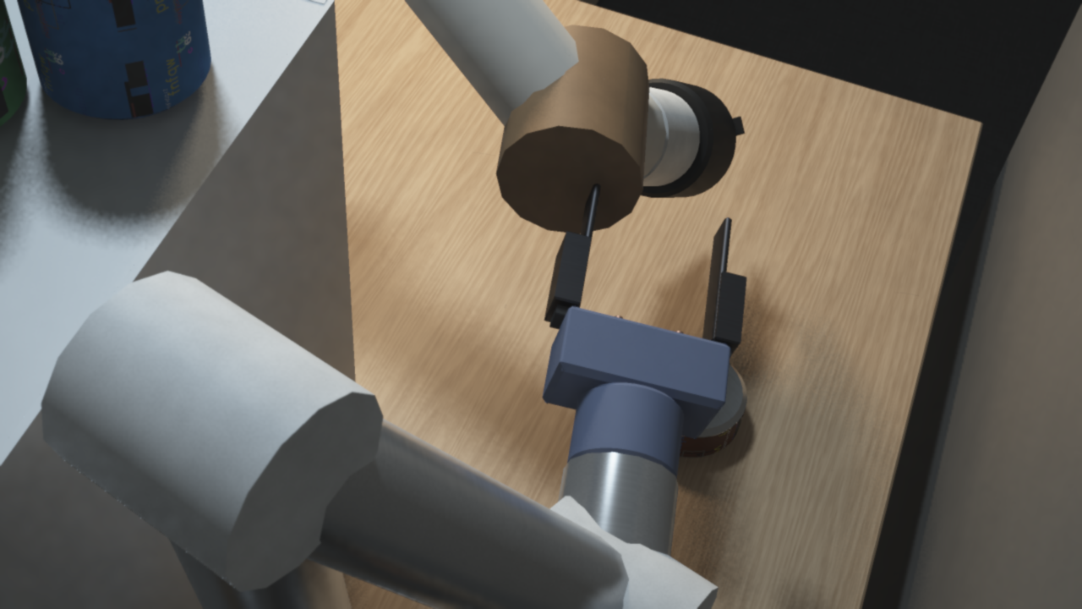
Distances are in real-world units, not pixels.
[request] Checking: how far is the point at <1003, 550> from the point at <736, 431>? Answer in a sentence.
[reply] Measured in 3D, the distance from the point at <1003, 550> to the point at <736, 431> is 29.0 centimetres.
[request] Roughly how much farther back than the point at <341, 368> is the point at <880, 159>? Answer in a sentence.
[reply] Subtracting the depth of the point at <341, 368> from that of the point at <880, 159> gives 31.4 centimetres.
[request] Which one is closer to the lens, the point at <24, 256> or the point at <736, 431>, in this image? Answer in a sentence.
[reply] Measured from the camera, the closer of the point at <24, 256> and the point at <736, 431> is the point at <24, 256>.
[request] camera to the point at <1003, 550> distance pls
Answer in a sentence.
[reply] Looking through the camera, the point at <1003, 550> is about 68.6 centimetres away.
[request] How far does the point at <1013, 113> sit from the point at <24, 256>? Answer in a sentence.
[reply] The point at <24, 256> and the point at <1013, 113> sit about 251.8 centimetres from each other.
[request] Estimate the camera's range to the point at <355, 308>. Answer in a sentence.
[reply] The estimated depth of the point at <355, 308> from the camera is 101.8 centimetres.
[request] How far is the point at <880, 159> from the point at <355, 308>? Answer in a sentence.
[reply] The real-world distance between the point at <880, 159> and the point at <355, 308> is approximately 51.1 centimetres.
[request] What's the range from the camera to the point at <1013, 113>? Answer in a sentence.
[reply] The depth of the point at <1013, 113> is 270.4 centimetres.
